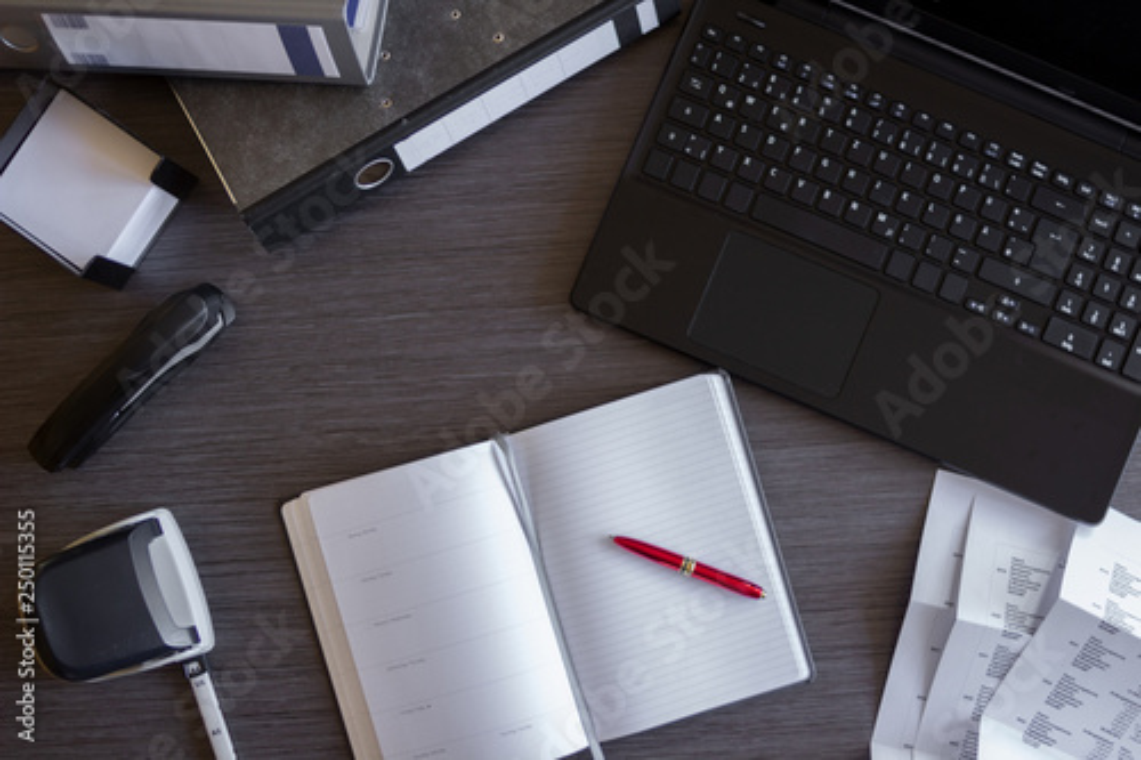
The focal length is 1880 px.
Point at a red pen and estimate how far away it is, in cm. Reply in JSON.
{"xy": [690, 567], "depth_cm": 120.5}
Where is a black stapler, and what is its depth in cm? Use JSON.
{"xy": [131, 375], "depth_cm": 120.7}
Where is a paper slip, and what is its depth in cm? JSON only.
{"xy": [966, 615], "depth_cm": 120.8}
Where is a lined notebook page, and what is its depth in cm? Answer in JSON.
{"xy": [640, 599], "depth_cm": 121.4}
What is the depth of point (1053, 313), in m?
1.21
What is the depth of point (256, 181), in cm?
120.8
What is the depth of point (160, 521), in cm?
121.7
